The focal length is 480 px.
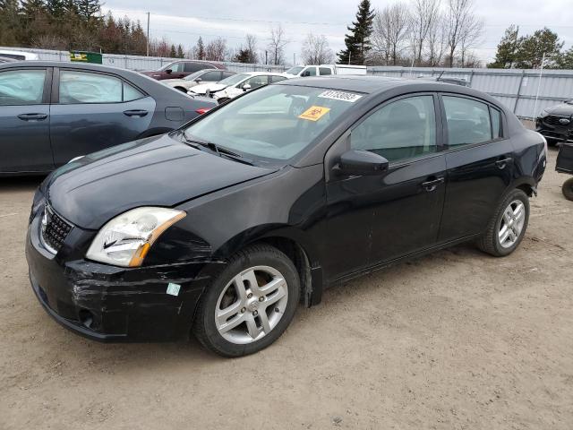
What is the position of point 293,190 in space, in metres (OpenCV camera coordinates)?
(0.04, -0.14, 2.81)

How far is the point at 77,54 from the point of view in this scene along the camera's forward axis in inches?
908

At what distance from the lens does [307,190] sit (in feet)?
9.41

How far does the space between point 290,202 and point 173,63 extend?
817 inches

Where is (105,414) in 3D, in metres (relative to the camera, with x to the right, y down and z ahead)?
(-0.86, 0.95, 2.29)

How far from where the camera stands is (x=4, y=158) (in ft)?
17.6

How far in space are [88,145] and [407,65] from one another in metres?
51.8

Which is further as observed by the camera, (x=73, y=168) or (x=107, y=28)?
(x=107, y=28)

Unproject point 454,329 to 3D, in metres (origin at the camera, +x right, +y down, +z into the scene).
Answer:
(1.13, 0.77, 3.23)

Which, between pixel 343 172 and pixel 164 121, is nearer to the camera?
pixel 343 172

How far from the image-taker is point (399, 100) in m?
3.46

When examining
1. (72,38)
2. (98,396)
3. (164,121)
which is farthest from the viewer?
(72,38)

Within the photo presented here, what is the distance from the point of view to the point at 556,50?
48531 millimetres

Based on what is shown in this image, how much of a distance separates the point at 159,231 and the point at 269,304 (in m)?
0.81

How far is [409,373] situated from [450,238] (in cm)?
154

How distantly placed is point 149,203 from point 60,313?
73 cm

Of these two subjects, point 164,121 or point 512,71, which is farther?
point 512,71

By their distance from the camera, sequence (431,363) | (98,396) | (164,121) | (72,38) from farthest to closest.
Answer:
(72,38) > (164,121) > (431,363) > (98,396)

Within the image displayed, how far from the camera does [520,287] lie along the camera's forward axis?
3945mm

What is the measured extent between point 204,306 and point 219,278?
17 centimetres

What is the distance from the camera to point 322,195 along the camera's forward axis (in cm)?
294

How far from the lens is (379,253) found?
3375mm

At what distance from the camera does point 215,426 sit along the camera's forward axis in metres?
2.26
